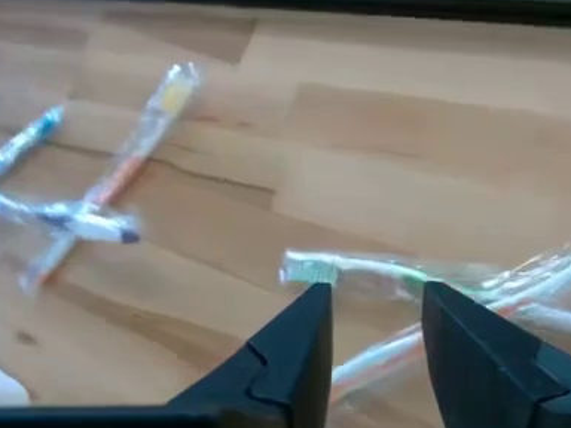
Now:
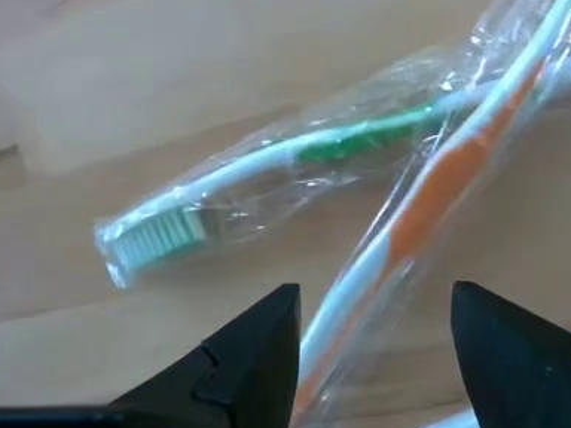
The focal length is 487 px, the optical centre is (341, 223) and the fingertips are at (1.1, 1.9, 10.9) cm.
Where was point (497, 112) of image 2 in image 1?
[501, 308]
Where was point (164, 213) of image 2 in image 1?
[323, 263]
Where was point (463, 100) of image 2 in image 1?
[489, 295]
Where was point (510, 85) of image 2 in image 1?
[512, 301]
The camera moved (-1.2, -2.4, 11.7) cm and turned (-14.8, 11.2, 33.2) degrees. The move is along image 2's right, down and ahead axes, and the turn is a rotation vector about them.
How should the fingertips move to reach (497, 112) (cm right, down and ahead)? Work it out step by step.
Same point in image 1: (501, 308)
Lens distortion: small
Corrected for the turn = (501, 308) rotated by (14.8, -11.2, -33.2) degrees = (391, 115)
Disparity in x = 391 - 497 = -106 px
Pixels from centre = 391 - 341 = 50 px
Depth = (focal length * move right - pixels from centre * move ahead) / disparity = (487 * (-1.2) - 50 * 11.7) / (-106) = (-584.4 - 585) / (-106) = -1169.4 / (-106) = 11.0 cm
Right of the camera = (x - centre x) * depth / focal length = (497 - 341) * 11.0 / 487 = 3.5 cm
Down from the camera = (y - centre y) * depth / focal length = (112 - 223) * 11.0 / 487 = -2.5 cm
From the fingertips = (right, down, depth) - fingertips = (3.5, -2.5, 11.0) - (1.1, 1.9, 10.9) = (2.4, -4.4, 0.1) cm
Between the fingers? no
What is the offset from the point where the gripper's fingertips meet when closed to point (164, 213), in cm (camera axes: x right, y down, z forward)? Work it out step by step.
Same point in image 1: (323, 263)
Lens distortion: small
Corrected for the turn = (323, 263) rotated by (14.8, -11.2, -33.2) degrees = (220, 174)
Disparity in x = 220 - 164 = 56 px
Pixels from centre = 220 - 341 = -121 px
Depth = (focal length * move right - pixels from centre * move ahead) / disparity = (487 * (-1.2) - (-121) * 11.7) / 56 = (-584.4 - (-1415.7)) / 56 = 831.3 / 56 = 14.8 cm
Right of the camera = (x - centre x) * depth / focal length = (164 - 341) * 14.8 / 487 = -5.4 cm
Down from the camera = (y - centre y) * depth / focal length = (213 - 223) * 14.8 / 487 = -0.3 cm
From the fingertips = (right, down, depth) - fingertips = (-5.4, -0.3, 14.8) - (1.1, 1.9, 10.9) = (-6.5, -2.2, 3.9) cm
Between the fingers? no
